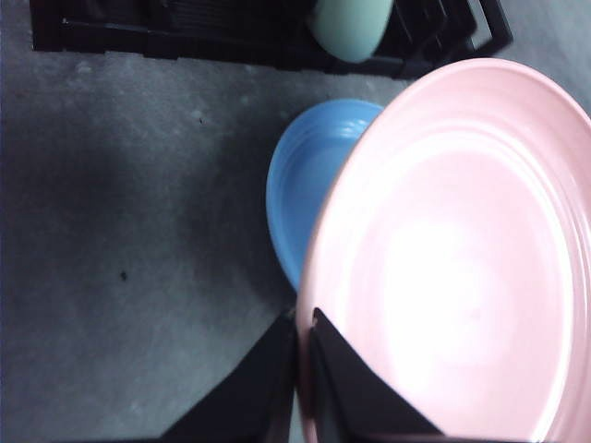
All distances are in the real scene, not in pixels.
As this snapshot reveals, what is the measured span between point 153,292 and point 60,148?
10.2 cm

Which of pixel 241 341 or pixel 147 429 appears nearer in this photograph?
pixel 147 429

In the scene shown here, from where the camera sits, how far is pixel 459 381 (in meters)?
0.173

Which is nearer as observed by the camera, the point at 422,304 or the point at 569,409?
the point at 422,304

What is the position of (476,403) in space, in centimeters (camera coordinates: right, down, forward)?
(7.3, 7.6, 17.6)

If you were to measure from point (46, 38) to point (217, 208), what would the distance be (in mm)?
144

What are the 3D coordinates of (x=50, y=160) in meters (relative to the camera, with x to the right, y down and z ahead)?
(-0.147, -0.036, 0.247)

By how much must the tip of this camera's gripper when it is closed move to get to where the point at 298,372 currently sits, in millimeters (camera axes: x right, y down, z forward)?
(-2, 9, -15)

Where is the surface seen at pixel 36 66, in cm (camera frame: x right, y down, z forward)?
(-16.3, -9.5, 25.8)

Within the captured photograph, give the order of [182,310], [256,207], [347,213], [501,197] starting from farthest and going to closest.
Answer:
[256,207]
[182,310]
[501,197]
[347,213]

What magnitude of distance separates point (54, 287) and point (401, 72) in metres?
0.347

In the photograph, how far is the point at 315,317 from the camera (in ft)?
0.373

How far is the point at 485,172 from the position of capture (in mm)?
185

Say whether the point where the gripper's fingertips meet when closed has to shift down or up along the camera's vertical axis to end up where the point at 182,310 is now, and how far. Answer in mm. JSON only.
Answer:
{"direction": "down", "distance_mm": 26}

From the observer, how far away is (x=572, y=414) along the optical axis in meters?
0.202

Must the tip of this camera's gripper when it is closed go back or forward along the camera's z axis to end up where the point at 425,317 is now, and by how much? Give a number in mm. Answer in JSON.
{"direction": "forward", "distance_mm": 43}

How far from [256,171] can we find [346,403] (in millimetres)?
255

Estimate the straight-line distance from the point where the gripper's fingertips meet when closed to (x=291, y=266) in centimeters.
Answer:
17.2

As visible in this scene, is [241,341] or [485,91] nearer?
[485,91]

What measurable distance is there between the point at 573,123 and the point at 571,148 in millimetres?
13

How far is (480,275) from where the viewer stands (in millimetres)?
183

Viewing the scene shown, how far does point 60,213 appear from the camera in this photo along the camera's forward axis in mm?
242

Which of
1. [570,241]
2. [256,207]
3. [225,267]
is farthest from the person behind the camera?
[256,207]

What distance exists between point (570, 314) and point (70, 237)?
27.3 cm

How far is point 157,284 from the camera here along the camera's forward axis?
0.259 m

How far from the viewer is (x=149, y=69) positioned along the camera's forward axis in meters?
0.295

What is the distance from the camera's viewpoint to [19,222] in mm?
231
